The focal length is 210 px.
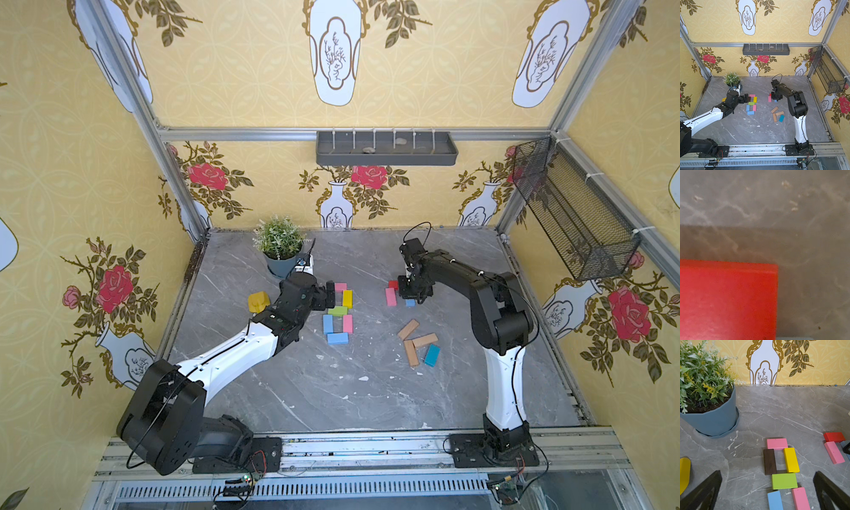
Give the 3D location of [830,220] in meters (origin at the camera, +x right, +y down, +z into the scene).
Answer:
(0.025, -0.012, 0.080)

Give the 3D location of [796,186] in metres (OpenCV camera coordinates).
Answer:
(0.012, -0.023, 0.080)

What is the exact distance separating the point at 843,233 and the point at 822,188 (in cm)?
1.7

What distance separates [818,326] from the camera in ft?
0.28

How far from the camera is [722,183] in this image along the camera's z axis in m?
0.08

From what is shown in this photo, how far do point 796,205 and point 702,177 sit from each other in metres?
0.04

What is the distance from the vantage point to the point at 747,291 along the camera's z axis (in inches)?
2.74

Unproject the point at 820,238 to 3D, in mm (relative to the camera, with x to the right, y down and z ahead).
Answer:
(22, -6, 81)

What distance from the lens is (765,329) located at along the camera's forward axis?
0.231ft

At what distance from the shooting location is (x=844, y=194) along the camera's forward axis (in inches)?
3.10

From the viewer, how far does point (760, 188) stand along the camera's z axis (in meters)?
0.08

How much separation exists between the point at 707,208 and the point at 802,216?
0.119 feet

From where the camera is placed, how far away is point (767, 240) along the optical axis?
8.3 centimetres

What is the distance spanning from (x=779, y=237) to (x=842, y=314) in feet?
0.12

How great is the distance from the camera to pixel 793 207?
81 mm

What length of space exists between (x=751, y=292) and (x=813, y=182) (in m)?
0.04

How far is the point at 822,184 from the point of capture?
0.08 m
